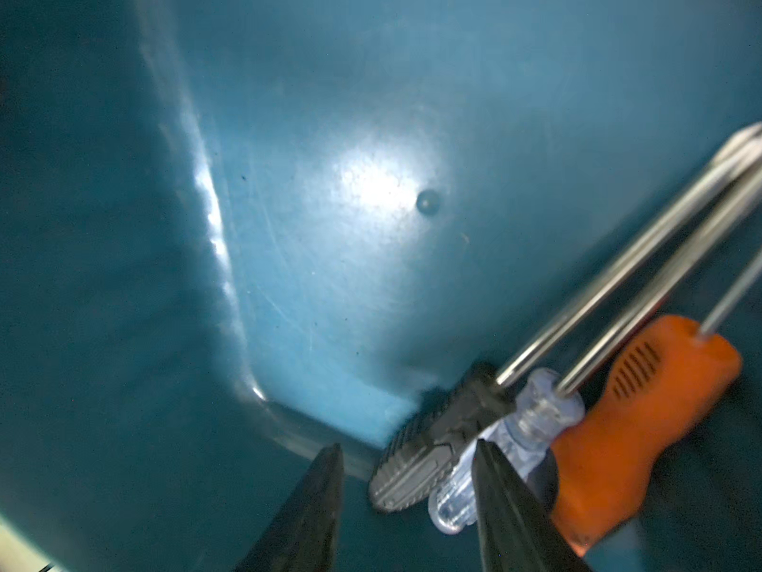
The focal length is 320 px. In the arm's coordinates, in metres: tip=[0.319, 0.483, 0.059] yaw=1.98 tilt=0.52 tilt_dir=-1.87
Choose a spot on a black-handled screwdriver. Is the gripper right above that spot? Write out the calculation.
Black-handled screwdriver: pixel (427, 445)
Spot straight below the gripper: (423, 437)
Offset right in the picture: about 0.002 m
Offset up in the picture: about -0.002 m
Picture right, in the arm's axes = (cos(yaw), sin(yaw)) = (cos(1.98), sin(1.98)) = (-0.398, 0.917)
Picture up, in the arm's axes = (-sin(yaw), cos(yaw)) = (-0.917, -0.398)
Move = offset right * picture right + offset up * picture up = 0.002 * (-0.398, 0.917) + (-0.002) * (-0.917, -0.398) = (0.001, 0.003) m
Goal = tip + move = (0.319, 0.483) + (0.001, 0.003) = (0.320, 0.486) m
Distance to move = sqrt(0.001^2 + 0.003^2) = 0.003 m
Lined up (within 0.02 m)? 0.003 < 0.02, so yes
